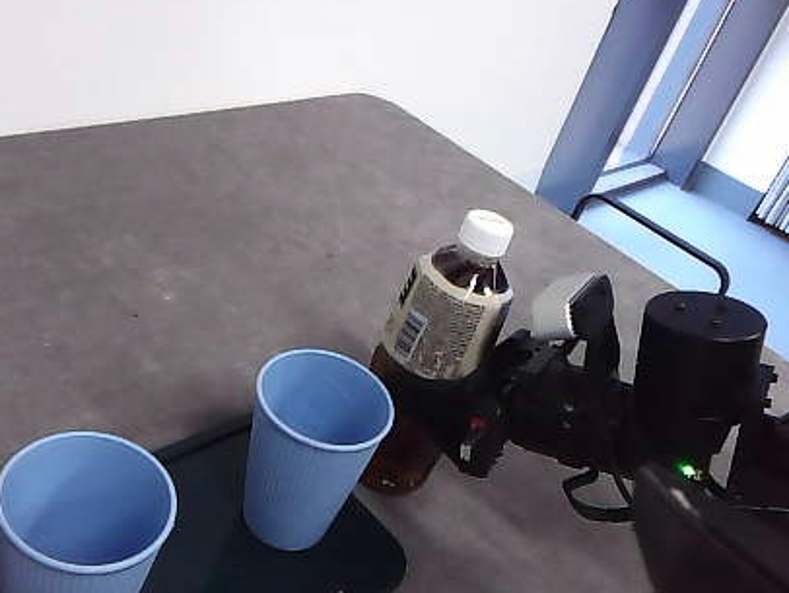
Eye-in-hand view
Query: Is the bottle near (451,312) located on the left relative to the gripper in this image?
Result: No.
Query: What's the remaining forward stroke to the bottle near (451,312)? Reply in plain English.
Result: The bottle near (451,312): 15.4 inches.
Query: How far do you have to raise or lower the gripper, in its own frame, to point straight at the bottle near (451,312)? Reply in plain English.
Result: It's 5.2 inches down.
